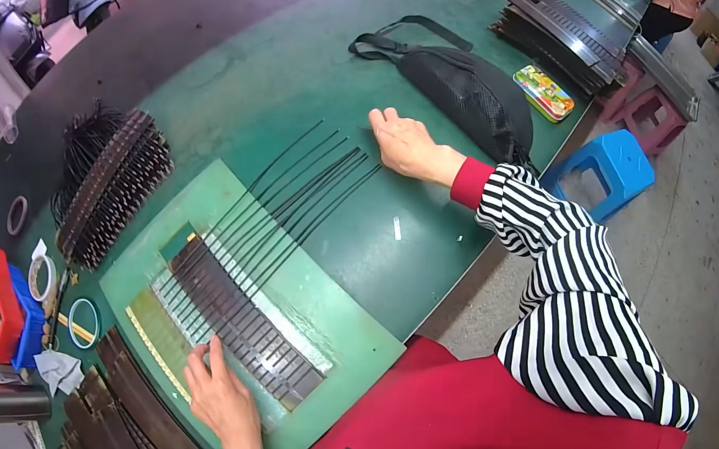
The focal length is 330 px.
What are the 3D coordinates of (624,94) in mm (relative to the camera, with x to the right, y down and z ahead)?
(1428, -726, 1244)

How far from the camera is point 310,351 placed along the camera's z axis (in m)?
0.39

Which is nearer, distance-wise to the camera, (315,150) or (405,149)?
(405,149)

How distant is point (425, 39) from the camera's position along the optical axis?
23.14 inches

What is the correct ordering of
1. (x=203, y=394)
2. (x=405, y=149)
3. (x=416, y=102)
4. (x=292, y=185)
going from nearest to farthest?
(x=203, y=394)
(x=405, y=149)
(x=292, y=185)
(x=416, y=102)

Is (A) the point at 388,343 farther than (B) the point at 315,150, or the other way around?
(B) the point at 315,150

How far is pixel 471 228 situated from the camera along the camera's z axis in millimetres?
454

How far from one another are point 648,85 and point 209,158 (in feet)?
6.38

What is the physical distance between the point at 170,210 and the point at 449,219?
16.79 inches

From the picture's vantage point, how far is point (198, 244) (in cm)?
43.1

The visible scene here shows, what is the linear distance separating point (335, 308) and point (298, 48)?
0.48 meters

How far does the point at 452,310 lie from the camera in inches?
46.00

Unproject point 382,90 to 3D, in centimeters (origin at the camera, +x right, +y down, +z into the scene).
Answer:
(3.6, -23.4, 53.5)

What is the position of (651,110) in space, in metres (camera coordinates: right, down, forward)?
(1.858, -0.753, 1.378)

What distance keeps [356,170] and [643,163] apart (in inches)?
45.38

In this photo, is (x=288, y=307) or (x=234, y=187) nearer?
(x=288, y=307)

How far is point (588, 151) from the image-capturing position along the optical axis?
3.217 ft

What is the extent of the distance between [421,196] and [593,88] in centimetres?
46.1

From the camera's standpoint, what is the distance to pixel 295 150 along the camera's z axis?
492mm

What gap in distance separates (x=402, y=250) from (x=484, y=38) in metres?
0.53

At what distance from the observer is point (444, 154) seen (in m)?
0.40

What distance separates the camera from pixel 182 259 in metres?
0.42

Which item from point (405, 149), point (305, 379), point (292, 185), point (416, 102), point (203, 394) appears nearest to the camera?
point (203, 394)
